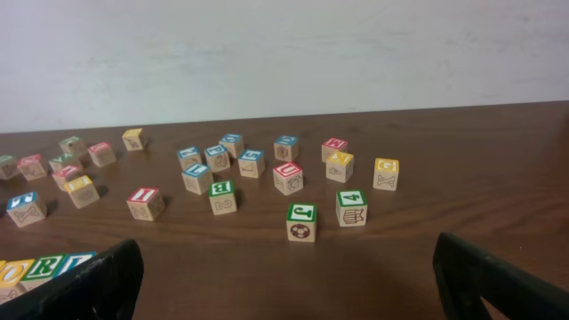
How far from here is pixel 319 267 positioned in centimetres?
29.2

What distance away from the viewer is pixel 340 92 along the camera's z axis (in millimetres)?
601

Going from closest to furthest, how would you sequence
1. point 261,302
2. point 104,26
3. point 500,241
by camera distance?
point 261,302 → point 500,241 → point 104,26

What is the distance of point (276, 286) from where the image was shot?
0.277m

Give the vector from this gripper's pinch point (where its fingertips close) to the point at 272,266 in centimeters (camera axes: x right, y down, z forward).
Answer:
(-0.9, 7.7, 20.3)

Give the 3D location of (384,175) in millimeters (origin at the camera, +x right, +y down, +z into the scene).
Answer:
(135, 22, 378)

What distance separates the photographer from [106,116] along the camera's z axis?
2.116ft

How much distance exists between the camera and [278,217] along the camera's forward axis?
36.0 cm

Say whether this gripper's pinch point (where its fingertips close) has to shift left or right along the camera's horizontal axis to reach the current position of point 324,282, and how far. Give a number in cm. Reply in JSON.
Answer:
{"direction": "right", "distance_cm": 4.2}

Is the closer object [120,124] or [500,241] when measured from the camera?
[500,241]

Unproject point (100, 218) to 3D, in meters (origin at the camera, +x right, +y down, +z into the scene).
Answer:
(-0.243, 0.080, 0.383)

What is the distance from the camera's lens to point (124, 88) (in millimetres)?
610

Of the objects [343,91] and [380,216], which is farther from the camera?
[343,91]

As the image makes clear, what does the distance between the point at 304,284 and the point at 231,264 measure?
8.0 cm

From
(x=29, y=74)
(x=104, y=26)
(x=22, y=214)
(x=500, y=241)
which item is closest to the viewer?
(x=500, y=241)

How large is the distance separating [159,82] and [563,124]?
76.7cm

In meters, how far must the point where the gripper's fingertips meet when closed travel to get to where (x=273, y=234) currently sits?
0.247

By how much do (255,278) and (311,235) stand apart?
7.5 cm

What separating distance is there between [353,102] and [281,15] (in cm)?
22.6

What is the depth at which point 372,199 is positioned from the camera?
375 millimetres

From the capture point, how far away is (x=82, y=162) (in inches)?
20.49

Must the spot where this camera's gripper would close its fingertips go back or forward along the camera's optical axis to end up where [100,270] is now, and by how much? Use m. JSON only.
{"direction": "back", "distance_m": 0.021}

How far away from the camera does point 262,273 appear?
0.955 ft

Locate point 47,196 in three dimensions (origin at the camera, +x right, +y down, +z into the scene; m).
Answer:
(-0.357, 0.059, 0.435)

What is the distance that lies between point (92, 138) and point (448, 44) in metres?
0.746

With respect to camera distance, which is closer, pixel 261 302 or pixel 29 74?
pixel 261 302

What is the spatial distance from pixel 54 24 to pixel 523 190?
0.826 m
